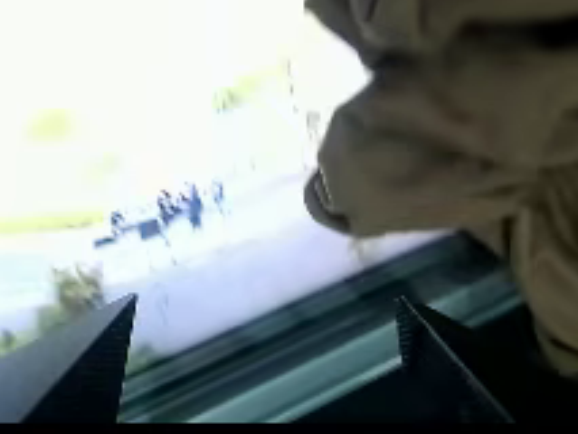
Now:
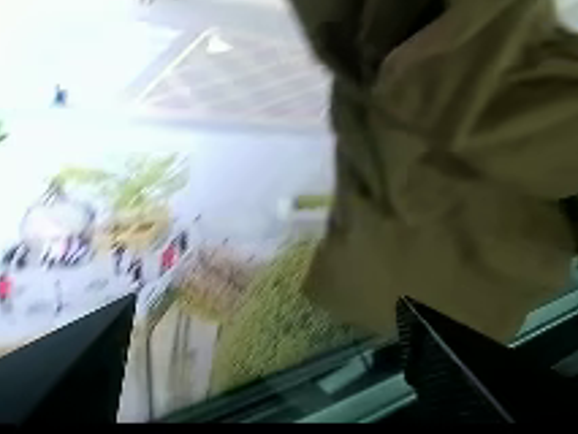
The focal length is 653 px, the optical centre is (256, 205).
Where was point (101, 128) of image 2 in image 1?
[38, 15]
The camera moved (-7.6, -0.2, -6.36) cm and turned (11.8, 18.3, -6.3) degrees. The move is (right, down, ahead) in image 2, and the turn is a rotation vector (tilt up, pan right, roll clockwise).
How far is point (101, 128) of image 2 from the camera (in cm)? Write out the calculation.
In image 1: (38, 15)
Lens distortion: small
With the camera's turn undone = (38, 15) rotated by (-11.8, -18.3, 6.3) degrees = (-195, 98)
Shift in x = -195 - 101 = -296 px
Pixels from centre = -195 - 256 = -451 px
Depth = (focal length * move right - pixels from centre * move ahead) / shift = (653 * (-7.6) - (-451) * (-6.36)) / (-296) = (-4962.8 - 2868.36) / (-296) = -7831.16 / (-296) = 26.5 cm
